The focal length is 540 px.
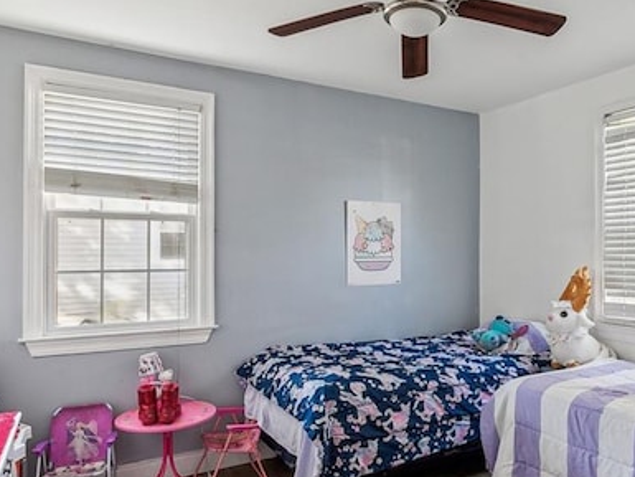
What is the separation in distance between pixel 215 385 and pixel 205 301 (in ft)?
1.75

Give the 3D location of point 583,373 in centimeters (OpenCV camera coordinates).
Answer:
(141, 72, 271)

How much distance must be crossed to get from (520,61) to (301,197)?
5.45 ft

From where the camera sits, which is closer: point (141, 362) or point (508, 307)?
point (141, 362)

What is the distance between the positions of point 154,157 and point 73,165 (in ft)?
1.42

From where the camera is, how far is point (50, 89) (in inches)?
127

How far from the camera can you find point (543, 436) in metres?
2.43

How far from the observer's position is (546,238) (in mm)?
3798

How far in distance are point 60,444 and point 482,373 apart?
7.65 ft

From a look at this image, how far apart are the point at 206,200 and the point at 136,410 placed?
1.30m

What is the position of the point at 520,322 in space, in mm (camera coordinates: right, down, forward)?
(1455, 603, 3718)

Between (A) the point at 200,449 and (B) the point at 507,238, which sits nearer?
(A) the point at 200,449

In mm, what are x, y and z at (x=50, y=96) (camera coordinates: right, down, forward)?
(-1436, -765, 3235)

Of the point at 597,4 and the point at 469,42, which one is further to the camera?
the point at 469,42

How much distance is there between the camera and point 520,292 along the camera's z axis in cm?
400

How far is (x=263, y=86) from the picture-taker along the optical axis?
3725 mm

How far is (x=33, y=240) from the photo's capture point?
3.12 m

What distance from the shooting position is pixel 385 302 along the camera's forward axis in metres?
4.07

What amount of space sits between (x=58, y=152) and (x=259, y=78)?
4.23 feet

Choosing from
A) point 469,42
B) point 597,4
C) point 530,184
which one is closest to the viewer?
point 597,4

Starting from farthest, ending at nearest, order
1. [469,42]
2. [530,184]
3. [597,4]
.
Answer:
[530,184]
[469,42]
[597,4]

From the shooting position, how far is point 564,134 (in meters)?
3.70

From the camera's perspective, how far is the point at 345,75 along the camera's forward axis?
3.66 meters
